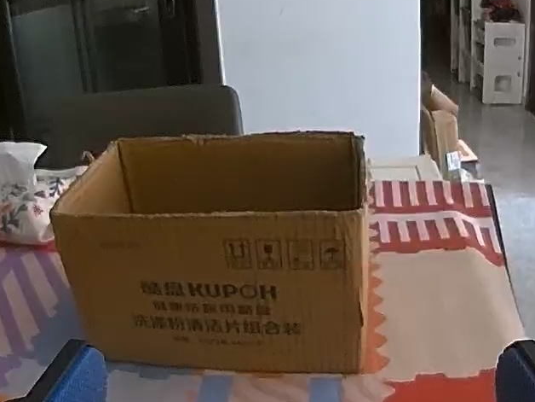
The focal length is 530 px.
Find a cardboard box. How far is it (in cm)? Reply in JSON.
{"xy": [200, 250], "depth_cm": 35.3}
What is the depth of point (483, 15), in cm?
353.3
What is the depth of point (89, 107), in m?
0.893
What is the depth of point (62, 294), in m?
0.516
